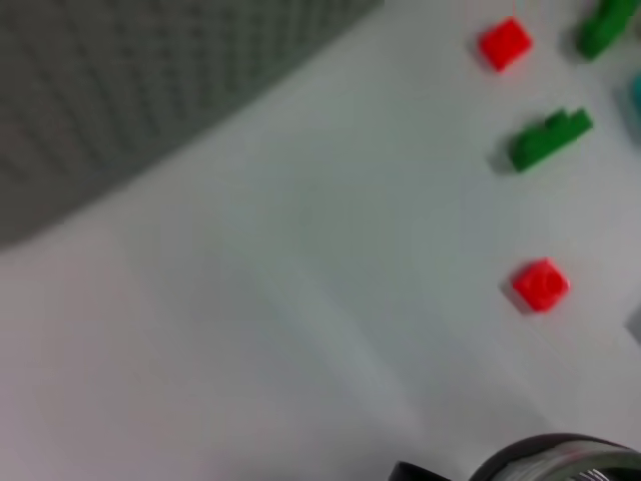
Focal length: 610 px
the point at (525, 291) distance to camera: 25.0 cm.
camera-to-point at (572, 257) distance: 25.9 cm.
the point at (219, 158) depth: 24.6 cm.
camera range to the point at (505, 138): 26.6 cm.
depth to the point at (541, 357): 24.9 cm.
